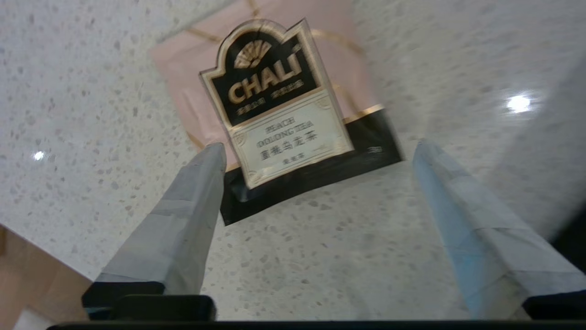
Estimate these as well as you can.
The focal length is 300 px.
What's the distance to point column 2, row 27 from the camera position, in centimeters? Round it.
15 cm
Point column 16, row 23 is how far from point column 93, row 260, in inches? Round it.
5 in
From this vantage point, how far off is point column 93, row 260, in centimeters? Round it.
17 cm
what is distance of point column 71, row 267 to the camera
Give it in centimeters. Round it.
17 cm
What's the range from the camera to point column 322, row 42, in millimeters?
127 mm
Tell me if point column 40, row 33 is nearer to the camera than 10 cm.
no
